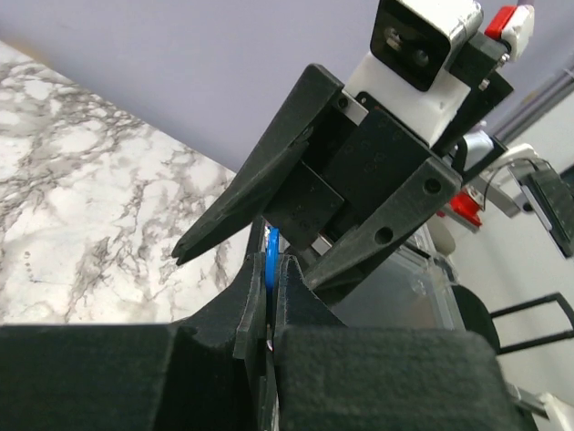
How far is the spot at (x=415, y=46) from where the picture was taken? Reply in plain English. The spot at (x=415, y=46) is at a depth of 16.3 centimetres.
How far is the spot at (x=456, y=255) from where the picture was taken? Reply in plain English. The spot at (x=456, y=255) is at a depth of 246.0 centimetres.
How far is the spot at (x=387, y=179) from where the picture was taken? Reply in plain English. The spot at (x=387, y=179) is at a depth of 18.8 centimetres.
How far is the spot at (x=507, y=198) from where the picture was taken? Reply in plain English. The spot at (x=507, y=198) is at a depth of 74.1 centimetres.
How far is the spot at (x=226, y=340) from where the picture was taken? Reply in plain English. The spot at (x=226, y=340) is at a depth of 6.4 centimetres.
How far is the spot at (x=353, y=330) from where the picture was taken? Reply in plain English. The spot at (x=353, y=330) is at a depth of 3.5 centimetres.
